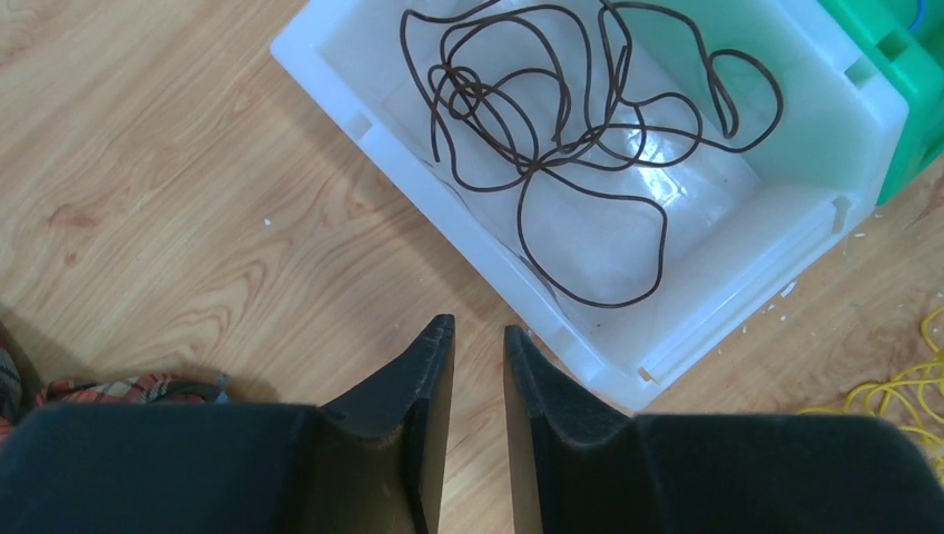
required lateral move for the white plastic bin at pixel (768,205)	right
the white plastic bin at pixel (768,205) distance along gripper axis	0.065m
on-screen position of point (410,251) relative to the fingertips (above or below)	above
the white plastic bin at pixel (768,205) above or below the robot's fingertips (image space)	above
